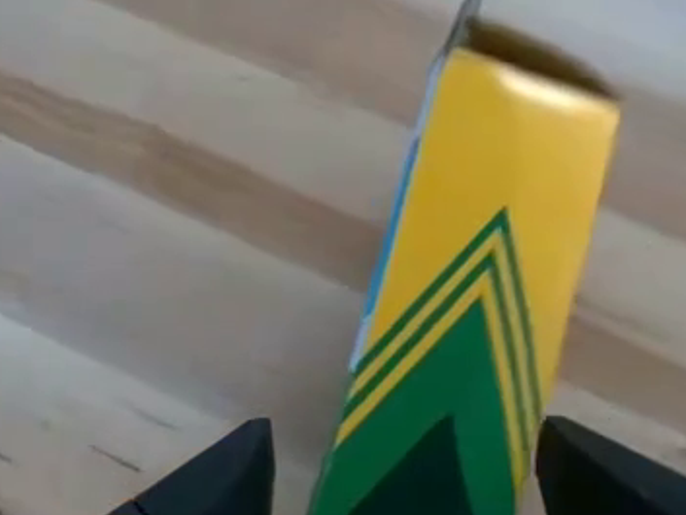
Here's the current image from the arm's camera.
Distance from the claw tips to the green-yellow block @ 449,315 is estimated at 1.2 in.
